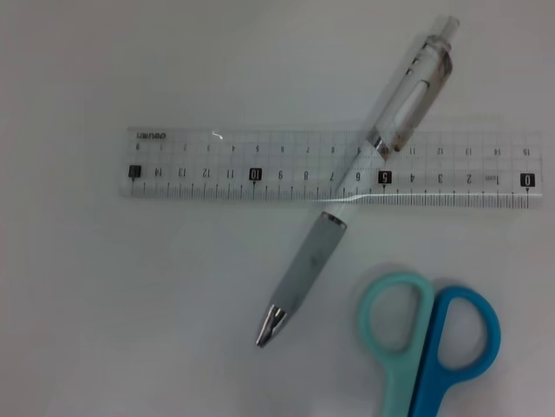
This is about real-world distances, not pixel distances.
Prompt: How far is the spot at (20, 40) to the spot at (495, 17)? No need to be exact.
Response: approximately 0.20 meters

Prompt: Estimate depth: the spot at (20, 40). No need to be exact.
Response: approximately 0.23 meters

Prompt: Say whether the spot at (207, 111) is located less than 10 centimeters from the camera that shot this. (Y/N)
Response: N

